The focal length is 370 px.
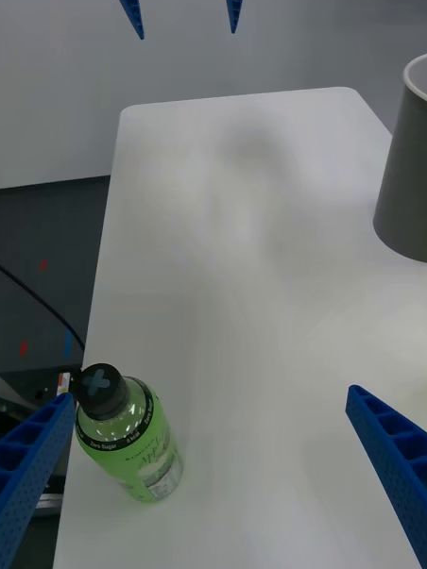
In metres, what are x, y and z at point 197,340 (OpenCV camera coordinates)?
(-0.020, 0.074, 0.490)

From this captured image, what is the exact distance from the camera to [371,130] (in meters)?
0.825

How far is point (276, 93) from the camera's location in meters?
0.970

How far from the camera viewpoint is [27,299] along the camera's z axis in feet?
4.963

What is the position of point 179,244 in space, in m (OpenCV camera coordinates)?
(-0.056, -0.064, 0.610)

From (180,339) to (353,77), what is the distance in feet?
6.088

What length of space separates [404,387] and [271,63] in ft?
5.620

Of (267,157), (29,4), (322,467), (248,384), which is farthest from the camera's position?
(29,4)

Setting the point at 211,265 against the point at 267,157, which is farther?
the point at 267,157

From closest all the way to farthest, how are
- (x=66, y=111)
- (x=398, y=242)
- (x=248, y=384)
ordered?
(x=248, y=384) → (x=398, y=242) → (x=66, y=111)

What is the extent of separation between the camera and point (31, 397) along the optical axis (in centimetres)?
102.6

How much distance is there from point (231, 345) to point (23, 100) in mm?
1766

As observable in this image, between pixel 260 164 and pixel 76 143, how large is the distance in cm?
144.5

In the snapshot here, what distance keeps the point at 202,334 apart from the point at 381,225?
33.8 centimetres

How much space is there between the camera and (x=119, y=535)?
1.135ft

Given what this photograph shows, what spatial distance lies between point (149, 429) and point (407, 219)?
46.7 centimetres

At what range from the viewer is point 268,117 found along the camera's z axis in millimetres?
890

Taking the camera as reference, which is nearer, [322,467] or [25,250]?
[322,467]

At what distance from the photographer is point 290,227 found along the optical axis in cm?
63.0

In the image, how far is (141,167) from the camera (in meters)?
0.765

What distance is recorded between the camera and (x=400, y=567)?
327 millimetres

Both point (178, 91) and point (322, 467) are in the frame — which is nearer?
point (322, 467)

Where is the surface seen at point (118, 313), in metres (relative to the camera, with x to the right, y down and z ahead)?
(-0.133, 0.041, 0.521)
